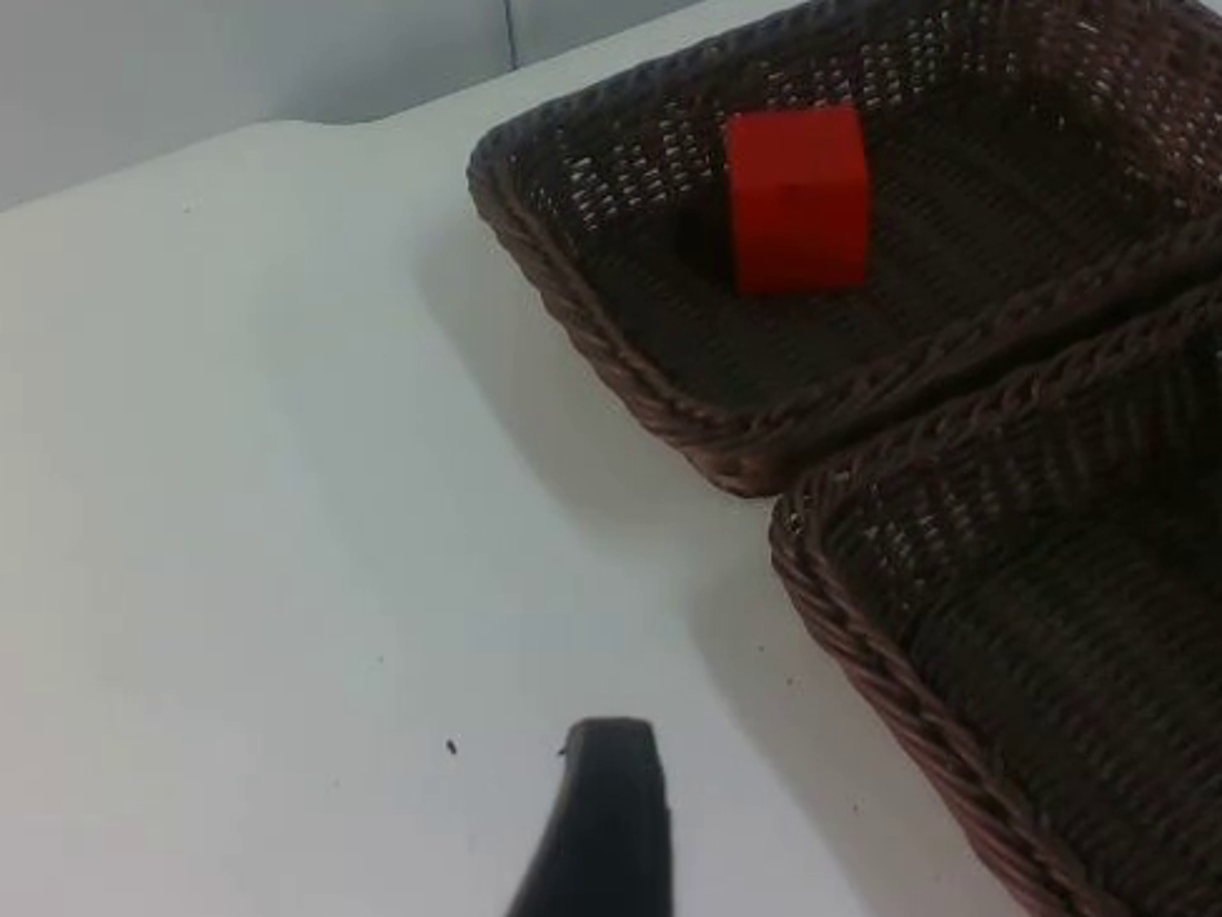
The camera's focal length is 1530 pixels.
1. In a selfie-style mirrored version of this photo, is the red cube at (795,161) on the right side?
no
2. Someone directly behind the camera, looking where it looks, wants to face the brown wicker basket at (1073,129). Should they turn right or left?
right
